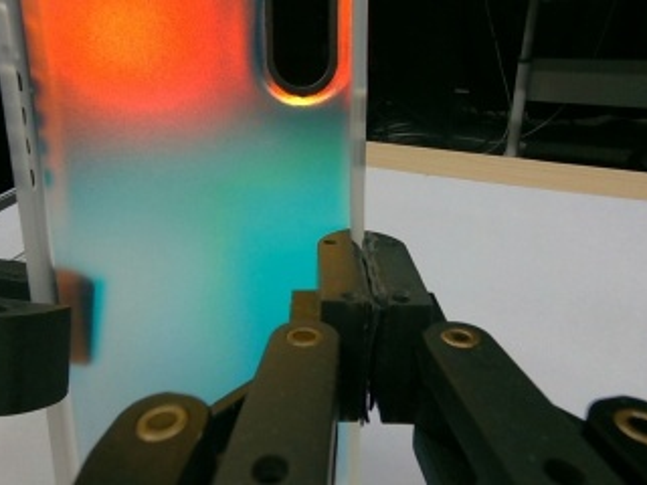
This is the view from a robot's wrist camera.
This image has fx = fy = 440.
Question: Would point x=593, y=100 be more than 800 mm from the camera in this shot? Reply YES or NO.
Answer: YES.

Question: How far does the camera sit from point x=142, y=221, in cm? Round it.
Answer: Approx. 14 cm.

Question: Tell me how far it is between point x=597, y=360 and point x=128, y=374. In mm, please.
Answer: Approx. 233 mm.

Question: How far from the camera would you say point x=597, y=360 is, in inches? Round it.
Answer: Approx. 9 in.

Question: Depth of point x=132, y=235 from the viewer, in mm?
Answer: Approx. 138 mm.

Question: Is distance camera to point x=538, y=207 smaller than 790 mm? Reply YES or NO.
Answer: YES.

